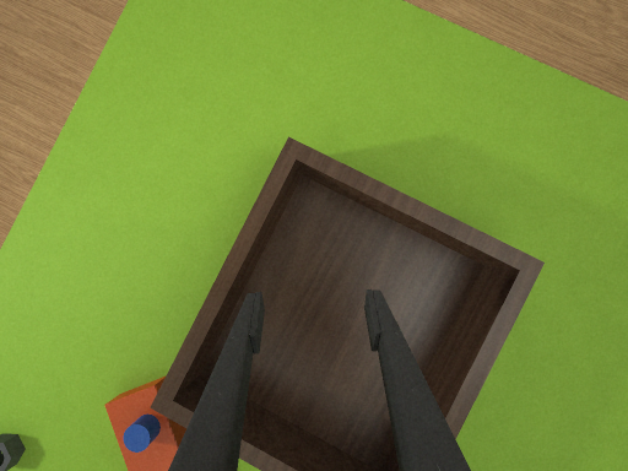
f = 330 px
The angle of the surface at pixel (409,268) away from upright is 90 degrees.
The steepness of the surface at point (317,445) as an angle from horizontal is 90 degrees.
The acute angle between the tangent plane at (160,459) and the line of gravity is 90 degrees.
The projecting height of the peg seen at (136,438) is 0.5 inches.
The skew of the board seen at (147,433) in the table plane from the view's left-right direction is 68 degrees.
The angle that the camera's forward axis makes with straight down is 4 degrees.
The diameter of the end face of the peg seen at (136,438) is 0.6 inches.
